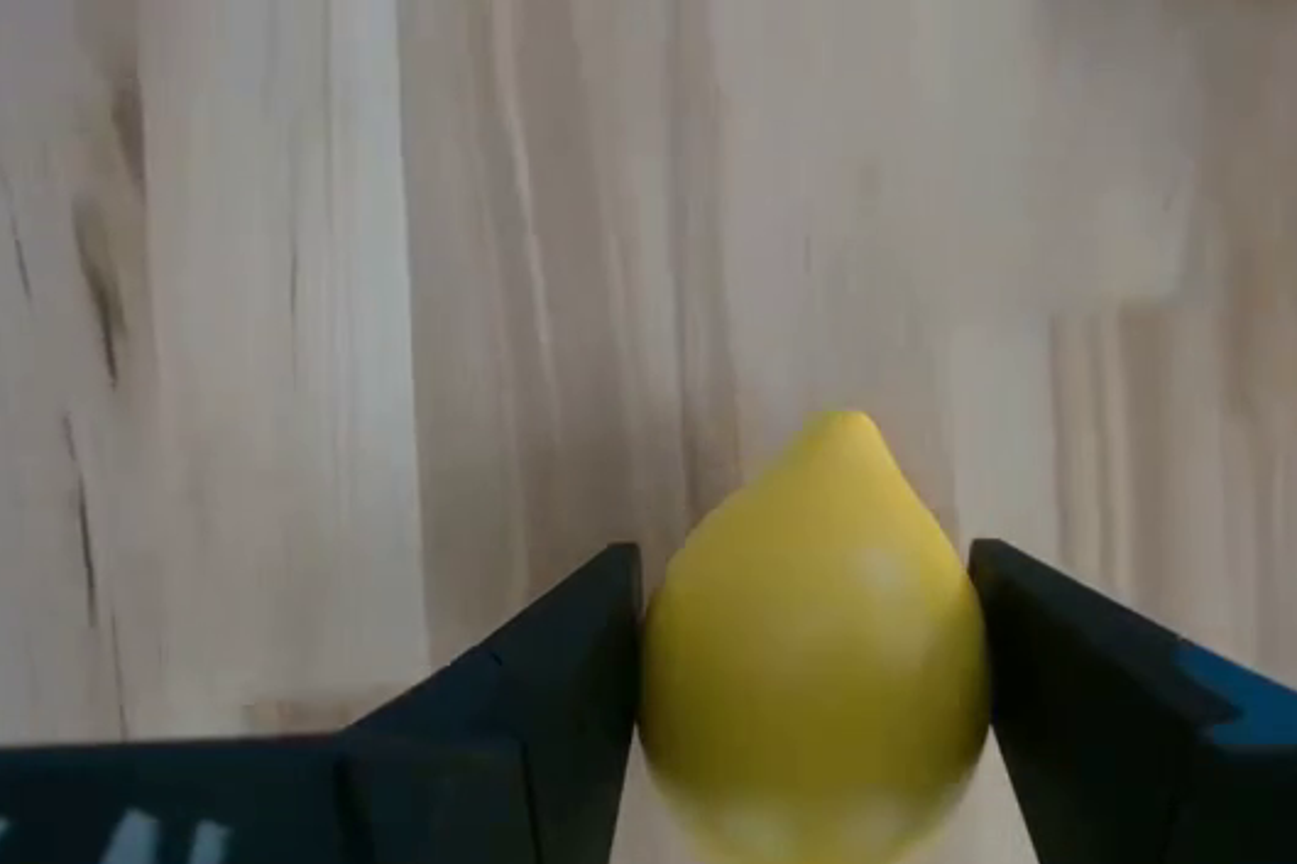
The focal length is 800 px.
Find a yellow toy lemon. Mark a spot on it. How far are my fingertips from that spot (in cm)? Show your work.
Where the fingertips would meet: at (818, 577), depth ≈ 10.9 cm
Yellow toy lemon: at (813, 625), depth ≈ 8.2 cm
Forward = object depth - fingertip depth = 8.2 - 10.9 = -2.7 cm
Right of the fingertips ≈ -0.3 cm
Down from the fingertips ≈ 0.0 cm
Distance = √(forward² + right² + down²) = √((-2.7)² + (-0.3)² + 0.0²) = 2.7 cm
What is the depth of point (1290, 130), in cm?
13.0
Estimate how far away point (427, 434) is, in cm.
13.0
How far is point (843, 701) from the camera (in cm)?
8.0
